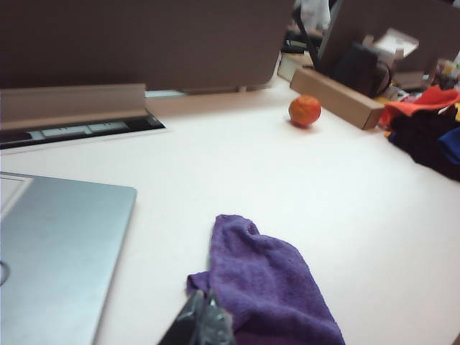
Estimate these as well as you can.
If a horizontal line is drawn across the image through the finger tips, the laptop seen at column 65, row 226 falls above it.
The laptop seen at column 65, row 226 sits 34.4 cm from the gripper's fingertips.
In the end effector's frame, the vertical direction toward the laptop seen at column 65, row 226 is down.
